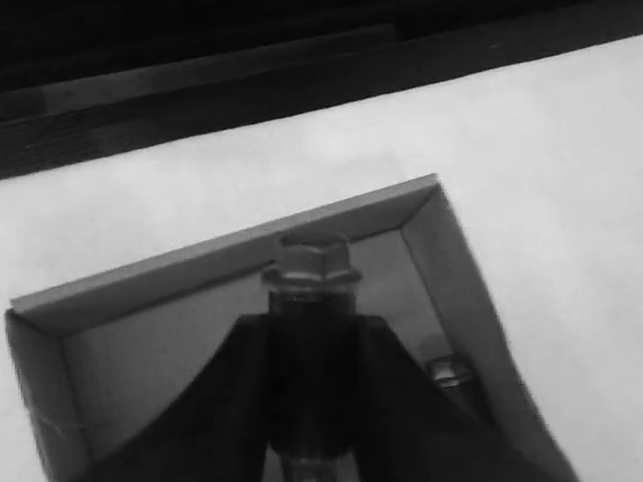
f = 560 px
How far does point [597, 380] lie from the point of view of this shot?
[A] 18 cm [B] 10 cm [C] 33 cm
[C] 33 cm
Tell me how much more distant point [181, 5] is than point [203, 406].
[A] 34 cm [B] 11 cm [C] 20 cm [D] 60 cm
[C] 20 cm
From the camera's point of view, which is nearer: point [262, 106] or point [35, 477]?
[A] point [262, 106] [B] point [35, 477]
[B] point [35, 477]
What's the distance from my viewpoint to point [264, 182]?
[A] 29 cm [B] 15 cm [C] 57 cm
[A] 29 cm
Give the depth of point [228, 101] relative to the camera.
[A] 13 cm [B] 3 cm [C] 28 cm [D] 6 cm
[C] 28 cm
